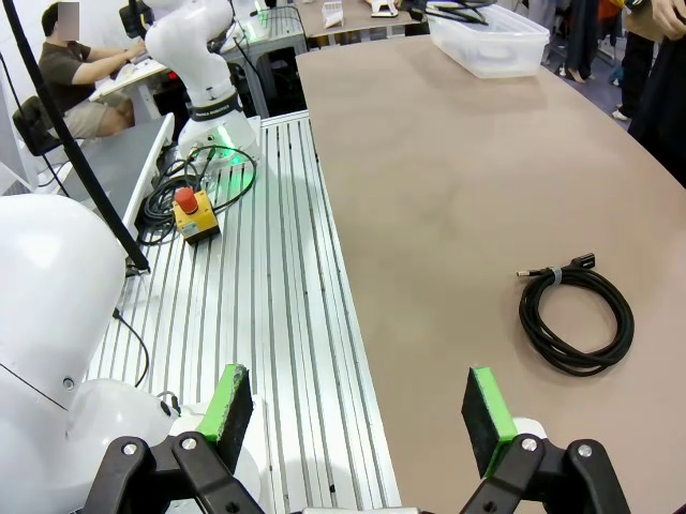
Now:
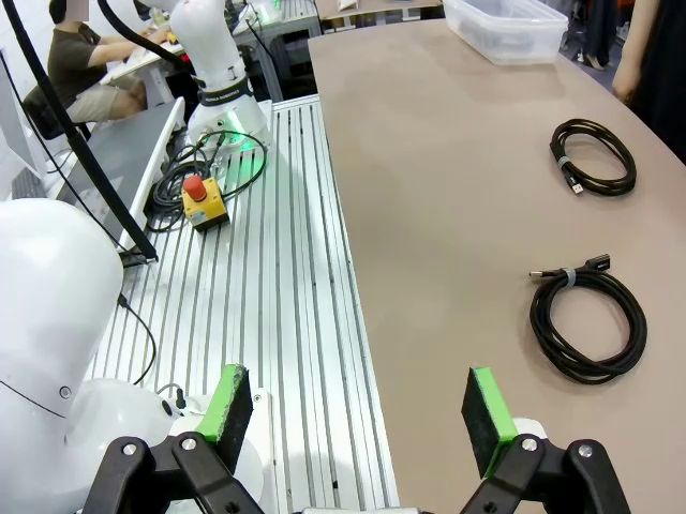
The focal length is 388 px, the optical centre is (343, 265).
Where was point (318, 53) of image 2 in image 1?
[306, 69]
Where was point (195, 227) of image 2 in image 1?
[186, 239]
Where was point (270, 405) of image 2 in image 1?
[265, 411]
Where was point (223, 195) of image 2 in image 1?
[214, 208]
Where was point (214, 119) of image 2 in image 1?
[205, 134]
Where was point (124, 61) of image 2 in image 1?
[113, 78]
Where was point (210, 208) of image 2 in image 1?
[201, 220]
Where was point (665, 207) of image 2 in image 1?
[647, 208]
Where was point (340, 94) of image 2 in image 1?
[329, 109]
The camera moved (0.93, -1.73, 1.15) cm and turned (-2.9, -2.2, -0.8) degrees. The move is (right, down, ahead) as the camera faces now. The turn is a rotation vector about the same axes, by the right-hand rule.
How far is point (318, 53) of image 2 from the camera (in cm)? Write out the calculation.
Same point in image 1: (306, 69)
Lens distortion: too large to triangulate
Depth ≈ 86.6 cm
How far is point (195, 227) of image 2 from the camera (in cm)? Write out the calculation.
Same point in image 1: (186, 239)
Lens distortion: too large to triangulate
Depth ≈ 72.5 cm
